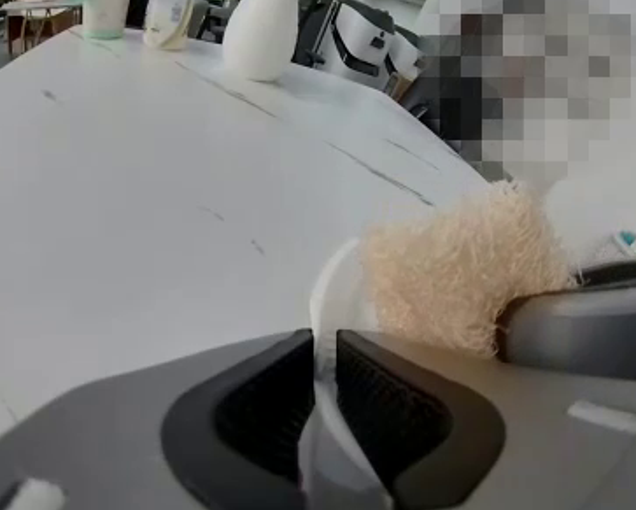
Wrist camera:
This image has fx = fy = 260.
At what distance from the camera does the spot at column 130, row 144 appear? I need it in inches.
Roughly 5.9in.
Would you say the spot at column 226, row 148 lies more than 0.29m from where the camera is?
No
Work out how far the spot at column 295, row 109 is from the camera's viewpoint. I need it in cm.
The depth is 29.1cm.
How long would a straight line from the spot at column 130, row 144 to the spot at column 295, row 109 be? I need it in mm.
Somewhere around 204mm.
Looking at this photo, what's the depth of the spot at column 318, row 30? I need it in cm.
Maybe 160.3cm.
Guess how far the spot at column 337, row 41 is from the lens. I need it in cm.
The camera is 157.6cm from the spot at column 337, row 41.
